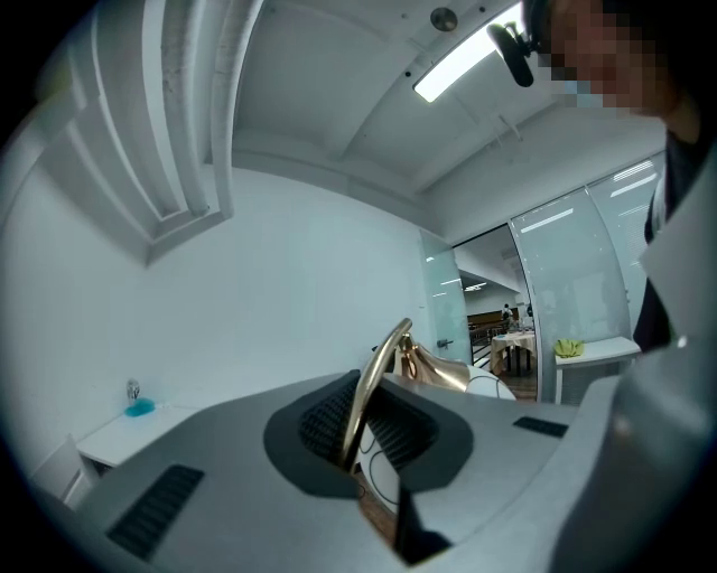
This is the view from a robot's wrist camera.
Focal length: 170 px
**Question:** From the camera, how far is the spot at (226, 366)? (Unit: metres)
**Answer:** It's 0.777 metres away.

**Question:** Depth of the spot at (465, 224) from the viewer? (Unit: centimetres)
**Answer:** It's 215.9 centimetres away.

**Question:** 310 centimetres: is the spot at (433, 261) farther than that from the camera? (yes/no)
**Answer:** no

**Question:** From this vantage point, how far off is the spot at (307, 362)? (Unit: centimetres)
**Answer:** It's roughly 102.3 centimetres from the lens.

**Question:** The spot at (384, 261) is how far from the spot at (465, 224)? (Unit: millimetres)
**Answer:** The distance is about 1580 millimetres.

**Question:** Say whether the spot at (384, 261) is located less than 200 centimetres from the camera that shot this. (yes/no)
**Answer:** yes

